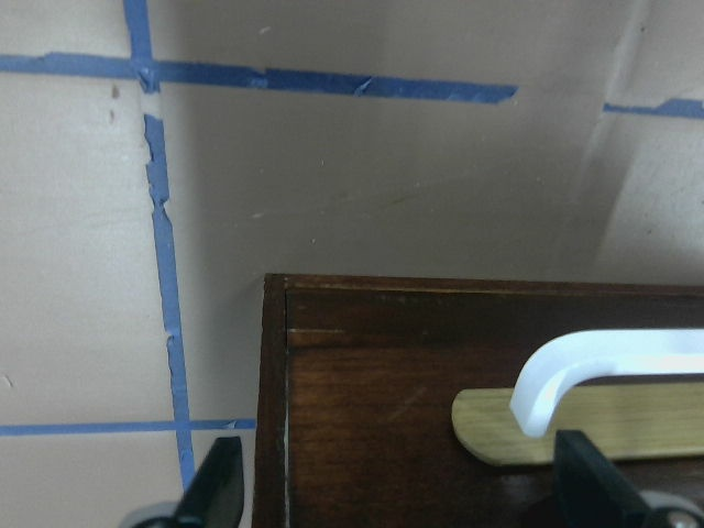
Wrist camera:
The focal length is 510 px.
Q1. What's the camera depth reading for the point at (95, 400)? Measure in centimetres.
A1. 33.5 cm

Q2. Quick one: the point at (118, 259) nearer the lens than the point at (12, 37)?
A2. no

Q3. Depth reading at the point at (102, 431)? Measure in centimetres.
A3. 34.9 cm

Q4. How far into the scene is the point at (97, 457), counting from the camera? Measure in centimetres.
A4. 36.0 cm

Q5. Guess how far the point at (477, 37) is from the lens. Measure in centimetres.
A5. 25.1 cm

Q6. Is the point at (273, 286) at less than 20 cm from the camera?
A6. no

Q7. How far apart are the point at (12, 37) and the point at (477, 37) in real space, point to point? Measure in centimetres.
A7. 21.4 cm

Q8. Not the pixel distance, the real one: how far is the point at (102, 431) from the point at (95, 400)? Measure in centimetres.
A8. 2.9 cm

